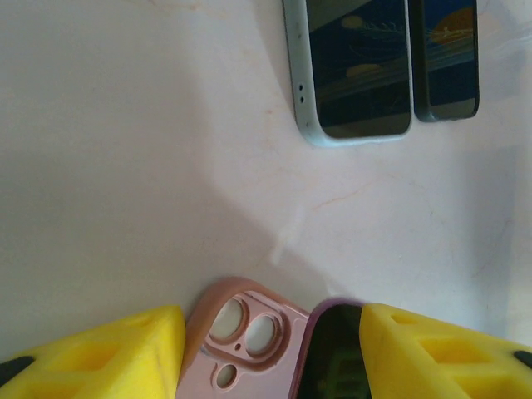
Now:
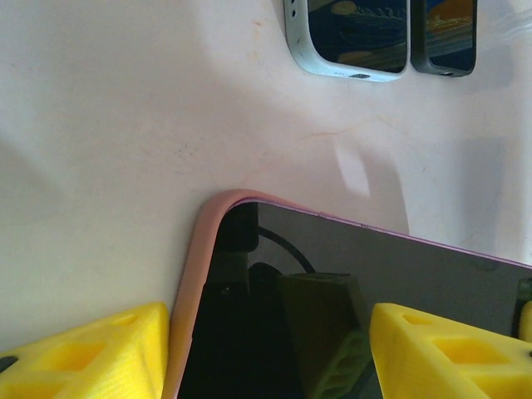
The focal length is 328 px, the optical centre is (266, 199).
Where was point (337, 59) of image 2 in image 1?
[344, 134]
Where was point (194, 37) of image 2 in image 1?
[212, 138]
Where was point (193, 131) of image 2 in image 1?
[213, 223]
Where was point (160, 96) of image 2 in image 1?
[183, 197]
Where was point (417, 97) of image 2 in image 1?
[423, 146]
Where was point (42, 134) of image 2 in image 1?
[84, 252]
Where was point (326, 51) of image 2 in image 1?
[333, 129]
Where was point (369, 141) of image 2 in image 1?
[377, 198]
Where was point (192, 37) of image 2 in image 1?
[210, 138]
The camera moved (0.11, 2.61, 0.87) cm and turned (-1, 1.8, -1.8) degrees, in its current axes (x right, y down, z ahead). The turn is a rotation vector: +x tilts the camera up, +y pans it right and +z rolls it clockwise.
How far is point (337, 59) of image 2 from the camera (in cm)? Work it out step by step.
In image 1: (344, 134)
Lens distortion: small
Corrected for the turn = (344, 134) rotated by (1, -1.8, 1.8) degrees = (336, 131)
Disparity in y = 131 - 59 = 72 px
Pixels from centre = 131 - 199 = -68 px
Depth = (focal length * move down - pixels from centre * move ahead) / disparity = (328 * 2.61 - (-68) * 0.87) / 72 = (856.08 - (-59.16)) / 72 = 915.24 / 72 = 12.7 cm
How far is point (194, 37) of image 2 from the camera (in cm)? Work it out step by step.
In image 1: (212, 138)
Lens distortion: small
Corrected for the turn = (212, 138) rotated by (1, -1.8, 1.8) degrees = (203, 130)
Disparity in y = 130 - 37 = 93 px
Pixels from centre = 130 - 199 = -69 px
Depth = (focal length * move down - pixels from centre * move ahead) / disparity = (328 * 2.61 - (-69) * 0.87) / 93 = (856.08 - (-60.03)) / 93 = 916.11 / 93 = 9.9 cm
